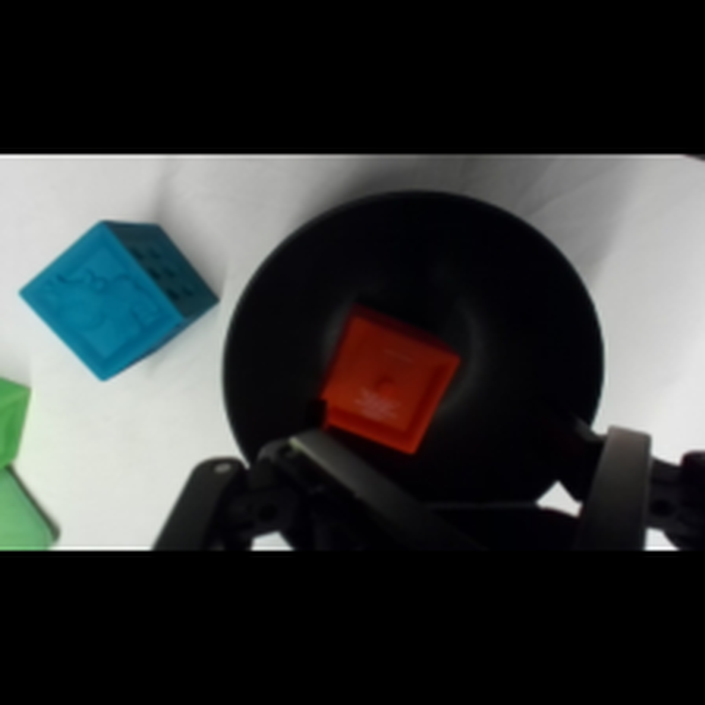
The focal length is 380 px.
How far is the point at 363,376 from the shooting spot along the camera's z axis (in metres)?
0.193

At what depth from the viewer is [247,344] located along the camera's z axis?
0.184m

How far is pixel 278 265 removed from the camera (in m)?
0.167

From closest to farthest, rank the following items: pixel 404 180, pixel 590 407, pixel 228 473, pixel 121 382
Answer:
pixel 228 473 < pixel 590 407 < pixel 404 180 < pixel 121 382

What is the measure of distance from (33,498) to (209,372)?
0.160m

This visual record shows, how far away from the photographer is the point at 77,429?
25.0 centimetres

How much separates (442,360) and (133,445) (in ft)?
0.685

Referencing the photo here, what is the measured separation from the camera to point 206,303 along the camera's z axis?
0.690ft

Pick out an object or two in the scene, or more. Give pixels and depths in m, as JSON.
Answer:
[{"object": "black bowl", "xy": [495, 275], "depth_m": 0.203}, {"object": "red cube", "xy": [388, 382], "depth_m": 0.194}]

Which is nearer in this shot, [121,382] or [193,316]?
[193,316]

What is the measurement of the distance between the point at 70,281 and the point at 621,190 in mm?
290

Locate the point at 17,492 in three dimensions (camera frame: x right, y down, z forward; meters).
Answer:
(-0.225, 0.091, 0.254)

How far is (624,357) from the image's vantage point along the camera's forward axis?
238 mm

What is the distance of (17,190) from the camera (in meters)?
0.213

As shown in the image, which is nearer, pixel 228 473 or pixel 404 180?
pixel 228 473

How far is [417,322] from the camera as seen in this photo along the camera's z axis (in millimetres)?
229

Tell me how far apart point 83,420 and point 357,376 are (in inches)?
7.47

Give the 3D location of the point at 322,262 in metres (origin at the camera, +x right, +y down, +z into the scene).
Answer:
(-0.016, -0.049, 0.195)
